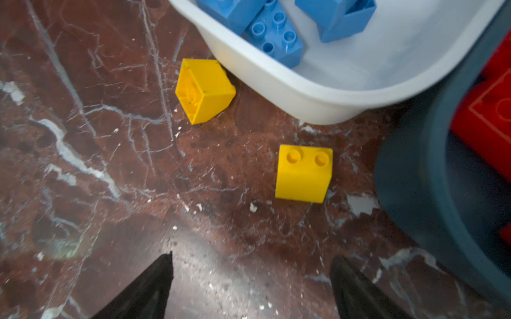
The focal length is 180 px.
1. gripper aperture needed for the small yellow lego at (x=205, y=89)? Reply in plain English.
A grasp on the small yellow lego at (x=205, y=89) requires a jaw opening of about 0.043m.
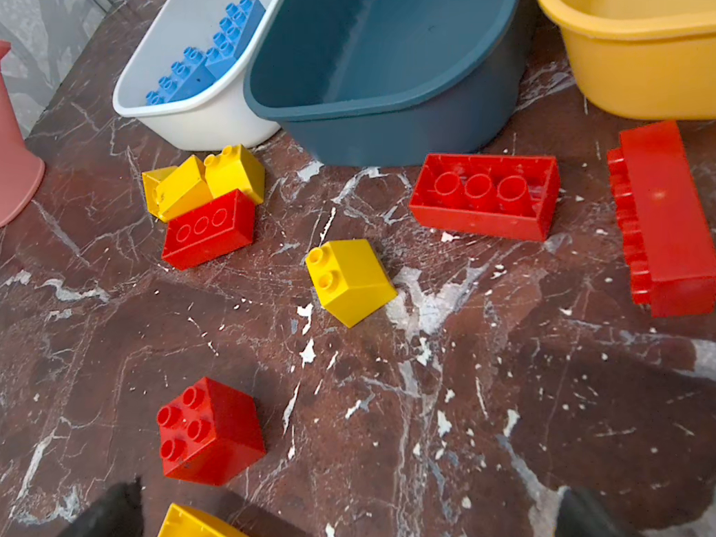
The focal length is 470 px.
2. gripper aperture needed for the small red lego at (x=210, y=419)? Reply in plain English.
A grasp on the small red lego at (x=210, y=419) requires a jaw opening of about 0.047m.
